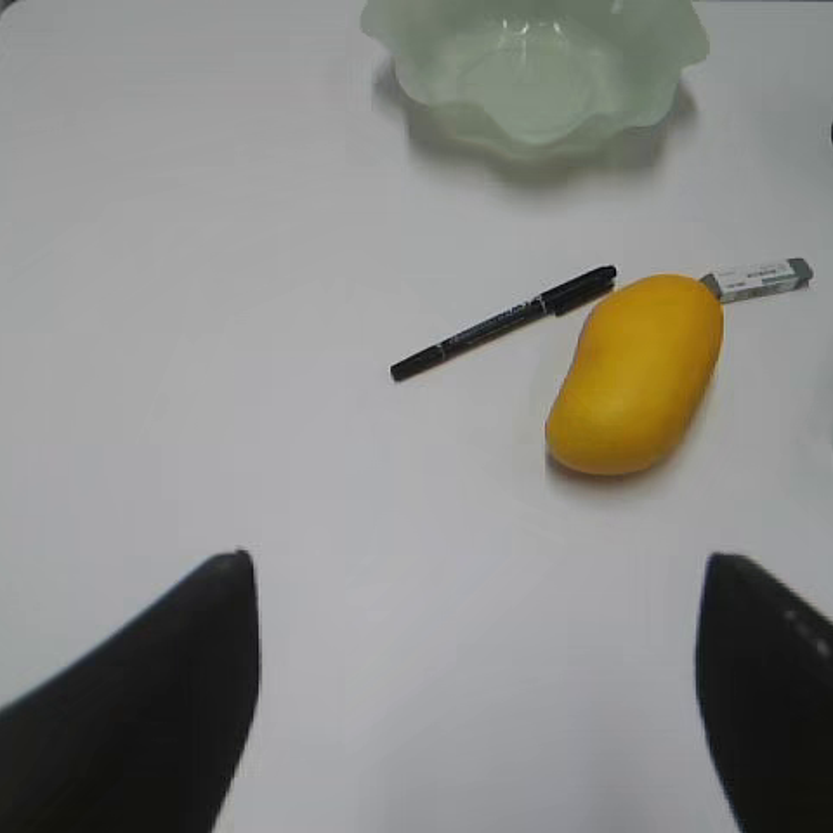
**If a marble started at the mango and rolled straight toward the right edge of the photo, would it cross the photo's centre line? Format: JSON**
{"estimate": "no"}

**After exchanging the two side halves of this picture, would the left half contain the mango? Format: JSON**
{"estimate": "yes"}

